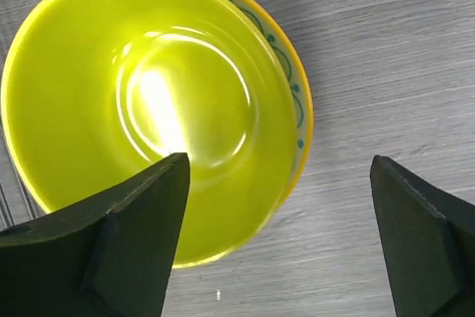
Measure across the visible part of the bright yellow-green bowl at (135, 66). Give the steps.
Actual size ≈ 11.7 cm
Edges: (11, 48), (293, 169)
Size in the image = √((293 - 11)² + (169 - 48)²) = 307 px
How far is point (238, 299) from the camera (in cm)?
29.6
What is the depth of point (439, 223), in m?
0.08
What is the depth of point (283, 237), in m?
0.28
